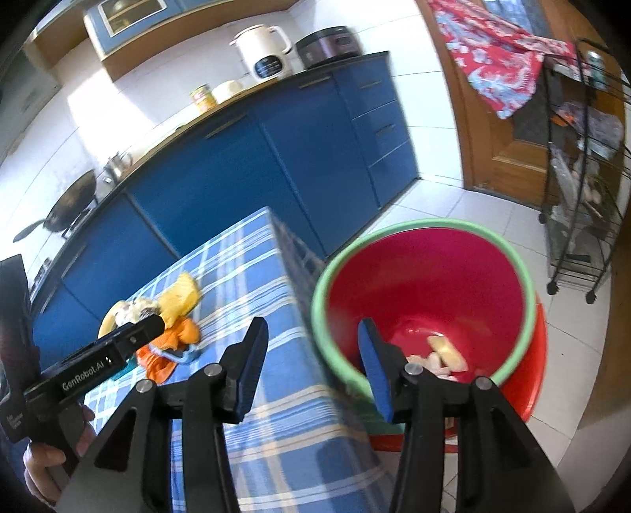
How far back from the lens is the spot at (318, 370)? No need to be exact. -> 8 in
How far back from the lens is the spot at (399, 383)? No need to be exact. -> 3 in
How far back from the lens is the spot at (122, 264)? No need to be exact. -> 23 in
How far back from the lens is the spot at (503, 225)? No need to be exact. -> 33 in
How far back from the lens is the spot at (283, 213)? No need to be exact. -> 35 in
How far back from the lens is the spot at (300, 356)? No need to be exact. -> 8 in
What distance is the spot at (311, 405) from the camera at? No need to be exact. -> 7 in
